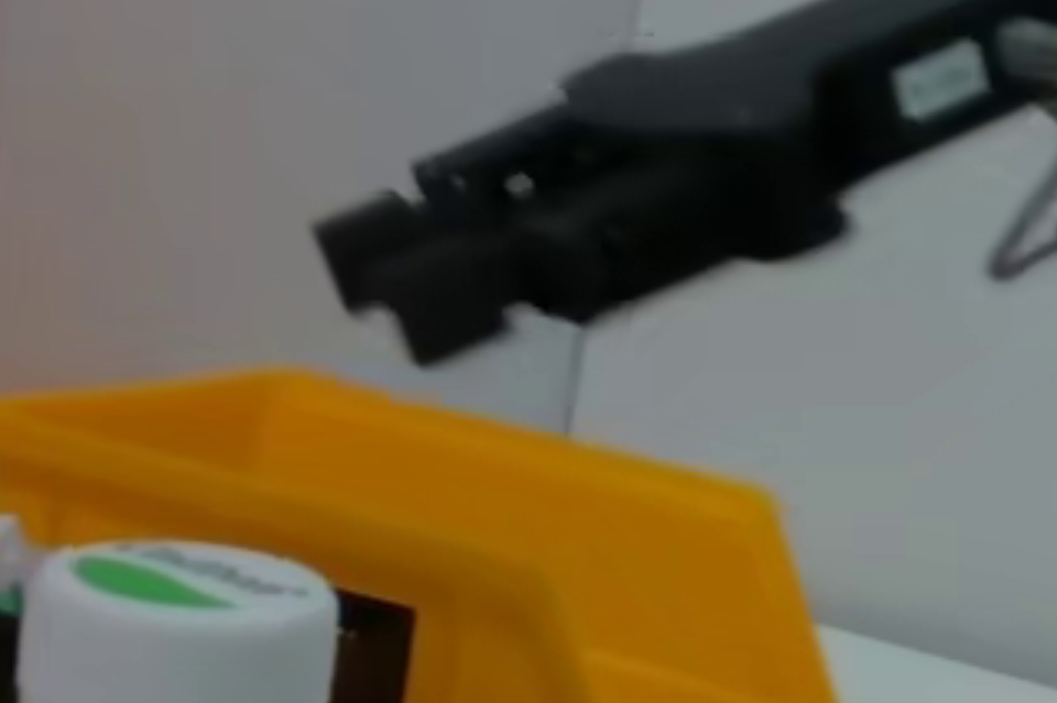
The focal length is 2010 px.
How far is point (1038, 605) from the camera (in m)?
0.919
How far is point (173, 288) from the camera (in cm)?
68.0
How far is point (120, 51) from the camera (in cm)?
63.0
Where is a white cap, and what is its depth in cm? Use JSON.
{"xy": [173, 665], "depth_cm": 20.1}
